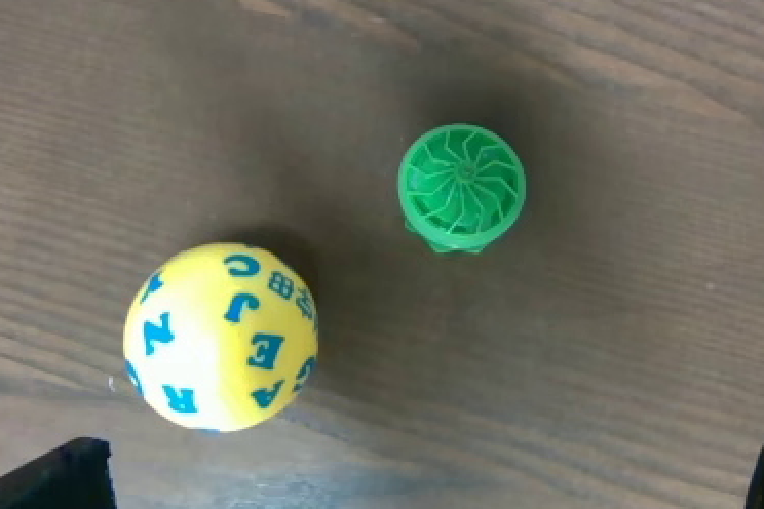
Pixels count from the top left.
Viewing the camera frame through a mirror by mistake, on which side of the gripper would the yellow ball seem to be, right or left?
Options: right | left
right
Is it wrong to say the yellow ball isn't to the right of the green toy?
Options: yes | no
no
